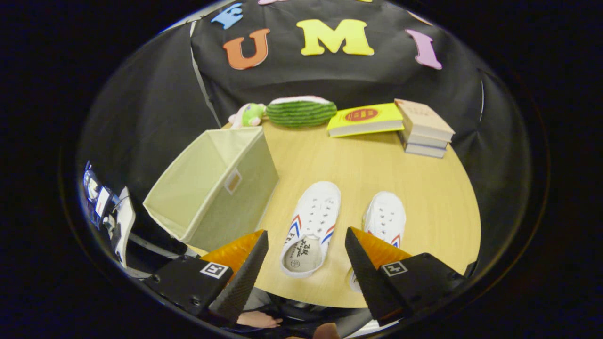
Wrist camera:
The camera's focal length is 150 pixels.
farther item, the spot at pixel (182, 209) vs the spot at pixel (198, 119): spot at pixel (198, 119)
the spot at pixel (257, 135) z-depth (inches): 11.3
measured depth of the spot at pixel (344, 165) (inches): 17.4
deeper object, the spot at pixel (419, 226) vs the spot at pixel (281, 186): spot at pixel (281, 186)
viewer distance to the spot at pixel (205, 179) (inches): 15.0
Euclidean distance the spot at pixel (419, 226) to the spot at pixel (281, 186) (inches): 14.9
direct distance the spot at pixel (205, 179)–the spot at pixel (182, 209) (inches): 5.0
